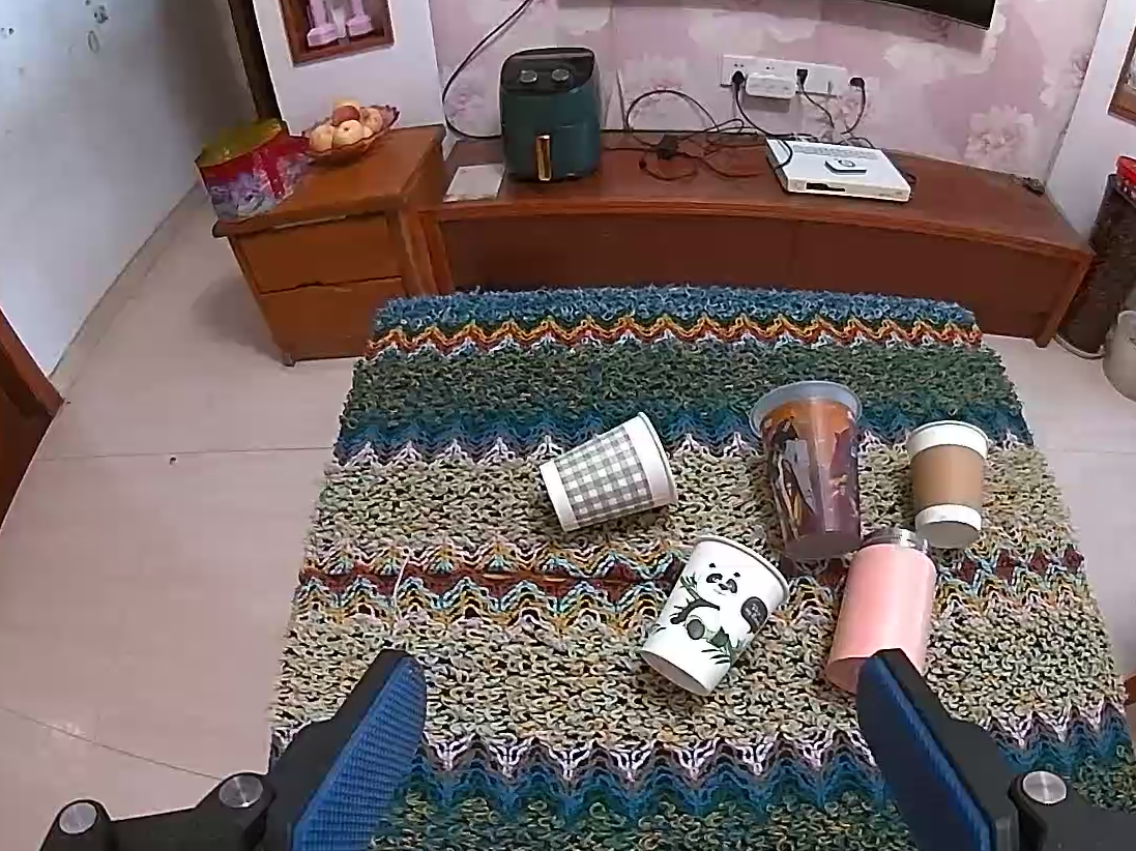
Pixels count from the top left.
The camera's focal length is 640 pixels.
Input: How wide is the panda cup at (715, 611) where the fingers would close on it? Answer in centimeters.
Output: roughly 6.0 cm
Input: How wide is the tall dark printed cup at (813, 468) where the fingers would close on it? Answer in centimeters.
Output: roughly 6.8 cm
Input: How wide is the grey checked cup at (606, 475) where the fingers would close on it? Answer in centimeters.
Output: roughly 6.0 cm
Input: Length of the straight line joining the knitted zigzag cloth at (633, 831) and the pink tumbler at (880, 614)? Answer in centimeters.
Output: roughly 20.8 cm
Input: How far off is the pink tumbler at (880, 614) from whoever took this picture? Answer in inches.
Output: roughly 14.9 in
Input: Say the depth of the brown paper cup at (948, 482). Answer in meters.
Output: roughly 0.444 m
